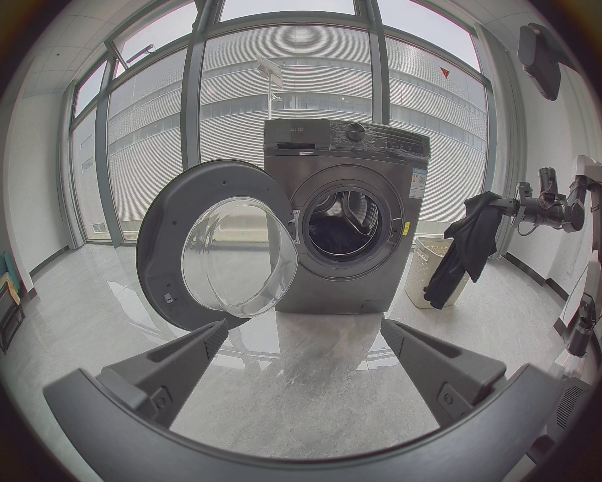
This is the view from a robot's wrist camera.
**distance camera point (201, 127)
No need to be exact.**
Approx. 106 cm.

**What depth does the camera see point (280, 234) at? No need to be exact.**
Approx. 43 cm.

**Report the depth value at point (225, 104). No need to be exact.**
Approx. 100 cm.

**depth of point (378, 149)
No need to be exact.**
Approx. 45 cm.

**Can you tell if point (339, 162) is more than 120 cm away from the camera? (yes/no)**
No.

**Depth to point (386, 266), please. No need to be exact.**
Approx. 64 cm.

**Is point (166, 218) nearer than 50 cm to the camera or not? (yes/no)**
Yes.

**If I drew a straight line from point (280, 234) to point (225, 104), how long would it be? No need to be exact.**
Approx. 135 cm.

